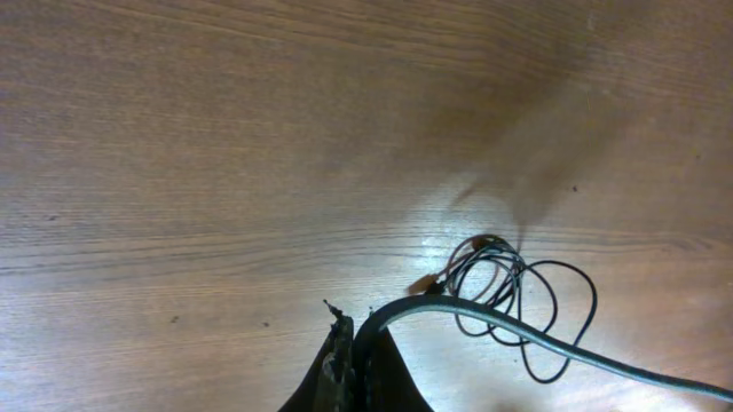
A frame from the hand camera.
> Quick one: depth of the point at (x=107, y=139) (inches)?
8.7
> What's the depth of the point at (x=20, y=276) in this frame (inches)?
9.2
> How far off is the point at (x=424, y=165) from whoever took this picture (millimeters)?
301
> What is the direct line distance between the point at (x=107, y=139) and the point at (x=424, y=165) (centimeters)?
21.8
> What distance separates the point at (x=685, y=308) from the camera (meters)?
0.534
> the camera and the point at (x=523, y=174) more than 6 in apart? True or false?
true
